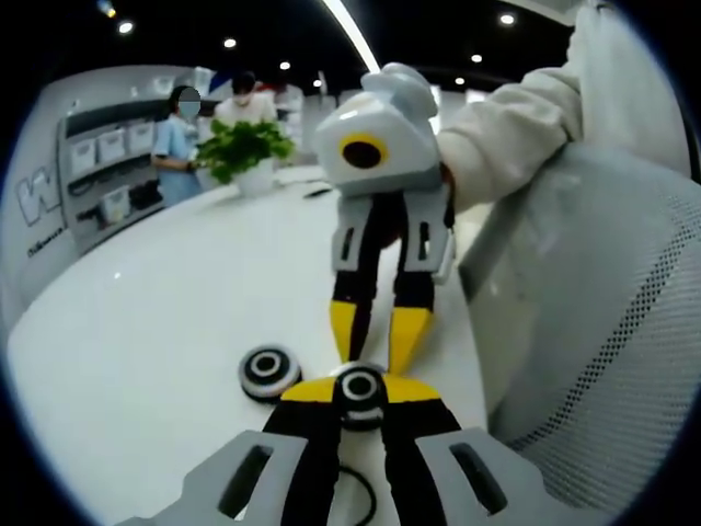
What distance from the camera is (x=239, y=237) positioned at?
0.386 metres

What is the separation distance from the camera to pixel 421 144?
0.115 meters

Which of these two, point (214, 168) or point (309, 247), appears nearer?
point (309, 247)

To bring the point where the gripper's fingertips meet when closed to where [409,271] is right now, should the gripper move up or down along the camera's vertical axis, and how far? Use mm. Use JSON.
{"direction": "up", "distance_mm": 57}

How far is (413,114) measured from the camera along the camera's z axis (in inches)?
4.45

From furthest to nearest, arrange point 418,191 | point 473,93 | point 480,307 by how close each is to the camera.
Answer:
1. point 473,93
2. point 480,307
3. point 418,191

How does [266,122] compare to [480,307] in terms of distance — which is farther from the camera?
[266,122]

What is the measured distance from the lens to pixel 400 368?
12.6 centimetres

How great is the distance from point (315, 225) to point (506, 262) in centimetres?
31.8

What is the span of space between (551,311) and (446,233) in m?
0.125

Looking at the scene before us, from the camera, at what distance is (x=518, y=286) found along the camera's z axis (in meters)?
0.194

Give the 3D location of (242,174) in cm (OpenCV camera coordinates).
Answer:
(-38.6, -32.3, 68.4)

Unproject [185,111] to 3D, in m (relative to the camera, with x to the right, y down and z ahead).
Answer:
(-1.643, -1.526, 1.396)

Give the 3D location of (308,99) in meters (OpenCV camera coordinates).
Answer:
(-1.028, -3.692, 4.008)

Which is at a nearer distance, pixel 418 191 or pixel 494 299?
pixel 418 191

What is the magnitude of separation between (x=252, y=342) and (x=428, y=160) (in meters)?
0.184

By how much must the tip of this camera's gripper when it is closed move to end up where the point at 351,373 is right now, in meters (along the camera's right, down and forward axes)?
(-0.006, 0.003, 0.012)

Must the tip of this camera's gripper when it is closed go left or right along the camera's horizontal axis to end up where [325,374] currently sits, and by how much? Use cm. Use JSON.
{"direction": "left", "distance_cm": 2.4}

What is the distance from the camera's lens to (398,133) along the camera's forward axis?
0.361 feet

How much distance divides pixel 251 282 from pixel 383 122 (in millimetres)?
219

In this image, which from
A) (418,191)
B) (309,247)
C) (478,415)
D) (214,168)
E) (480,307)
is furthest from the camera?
(214,168)

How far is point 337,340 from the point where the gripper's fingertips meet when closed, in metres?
0.038

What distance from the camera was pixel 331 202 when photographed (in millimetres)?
567

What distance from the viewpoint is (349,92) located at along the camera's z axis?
159.56 inches

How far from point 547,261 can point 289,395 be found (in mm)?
226

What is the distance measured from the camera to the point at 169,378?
0.125 m

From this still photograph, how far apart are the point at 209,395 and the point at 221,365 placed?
0.028 meters
